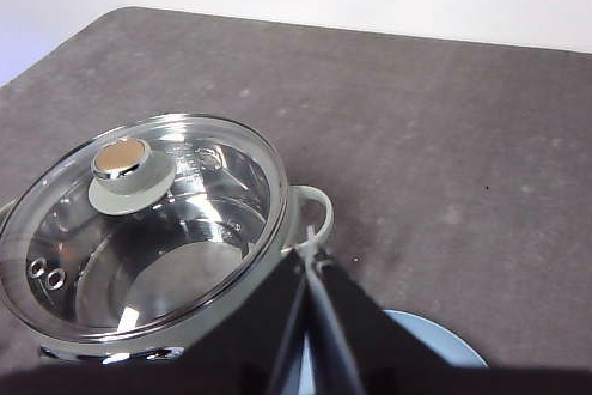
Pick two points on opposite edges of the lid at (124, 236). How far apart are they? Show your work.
True span ≈ 23.4 cm
Edge pixels: (13, 311), (267, 141)
Span in pixels = sqrt((267 - 13)^2 + (311 - 141)^2) = 306 px
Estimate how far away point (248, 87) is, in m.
0.797
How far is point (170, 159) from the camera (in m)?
0.437
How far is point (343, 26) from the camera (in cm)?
89.0
